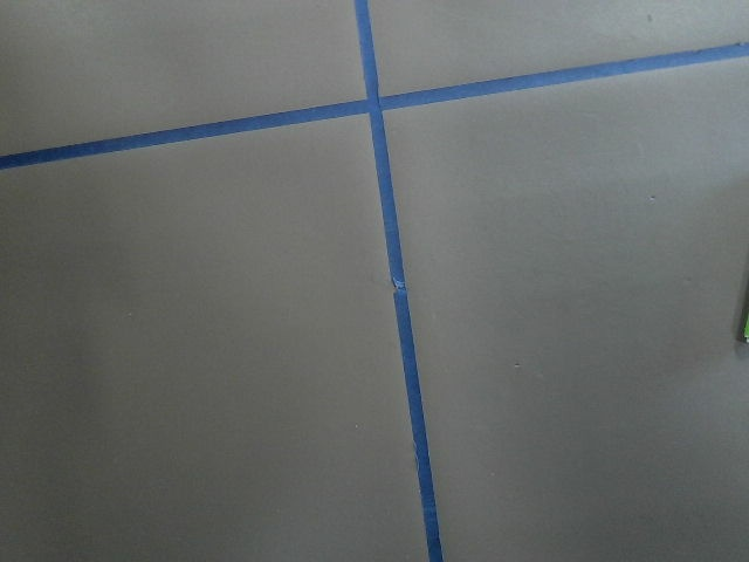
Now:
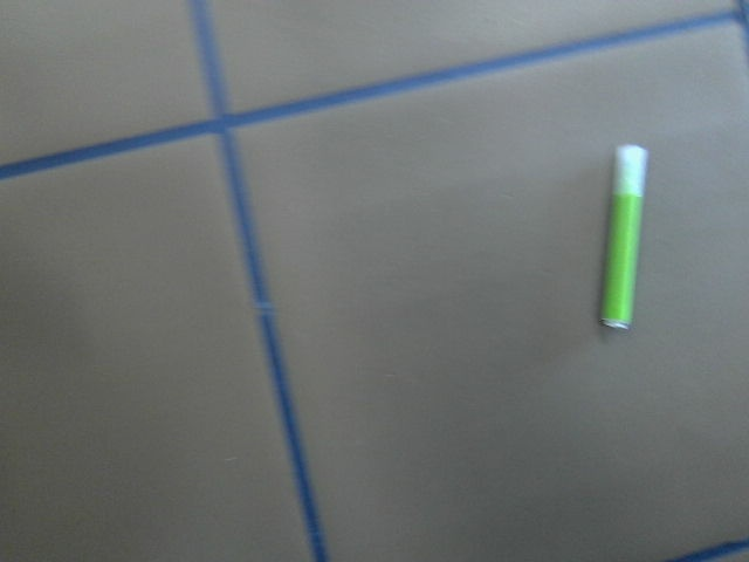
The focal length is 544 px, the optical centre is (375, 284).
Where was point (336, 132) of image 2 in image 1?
[483, 121]
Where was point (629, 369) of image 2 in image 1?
out of view
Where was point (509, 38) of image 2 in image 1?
[667, 35]
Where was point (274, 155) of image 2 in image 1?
[421, 139]
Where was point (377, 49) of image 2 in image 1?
[531, 41]
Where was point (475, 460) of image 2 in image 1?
[594, 456]
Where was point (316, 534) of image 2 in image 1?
[431, 509]
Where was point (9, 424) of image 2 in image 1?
[159, 373]
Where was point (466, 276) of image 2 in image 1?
[601, 273]
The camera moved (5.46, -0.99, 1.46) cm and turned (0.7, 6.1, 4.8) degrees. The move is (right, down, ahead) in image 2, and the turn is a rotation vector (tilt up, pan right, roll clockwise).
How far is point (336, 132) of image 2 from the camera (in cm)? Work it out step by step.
In image 1: (483, 121)
Lens distortion: small
Corrected for the turn = (483, 121) rotated by (-0.7, -6.1, -4.8) degrees = (410, 125)
Disparity in x = 410 - 336 = 74 px
Pixels from centre = 410 - 375 = 35 px
Depth = (focal length * move right - pixels from centre * move ahead) / disparity = (544 * 5.46 - 35 * 1.46) / 74 = (2970.24 - 51.1) / 74 = 2919.14 / 74 = 39.4 cm
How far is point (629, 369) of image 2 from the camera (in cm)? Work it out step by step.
In image 1: out of view, so can't triangulate
Depth ~ 40.7 cm
